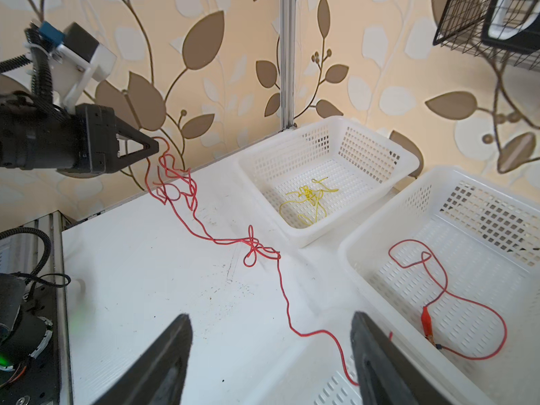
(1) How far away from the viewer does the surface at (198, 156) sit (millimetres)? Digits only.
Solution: 732
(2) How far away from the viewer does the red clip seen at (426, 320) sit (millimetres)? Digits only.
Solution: 362
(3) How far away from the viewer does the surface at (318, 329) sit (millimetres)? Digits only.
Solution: 377
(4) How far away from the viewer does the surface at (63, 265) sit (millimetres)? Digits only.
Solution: 483
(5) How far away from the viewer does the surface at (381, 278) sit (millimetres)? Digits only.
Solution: 422
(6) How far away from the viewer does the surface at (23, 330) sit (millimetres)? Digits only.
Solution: 339
